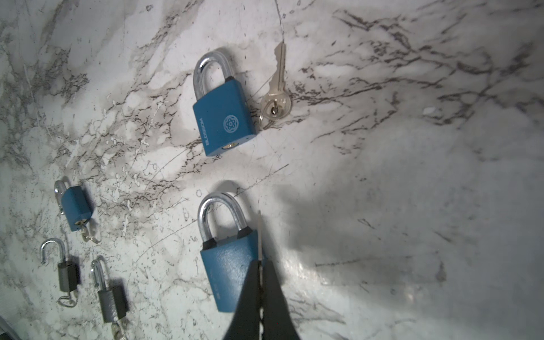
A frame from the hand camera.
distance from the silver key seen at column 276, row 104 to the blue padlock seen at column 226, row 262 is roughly 95 millimeters
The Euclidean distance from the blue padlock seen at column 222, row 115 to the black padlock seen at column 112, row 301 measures 209 millimeters.
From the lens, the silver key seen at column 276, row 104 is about 113 millimeters away.
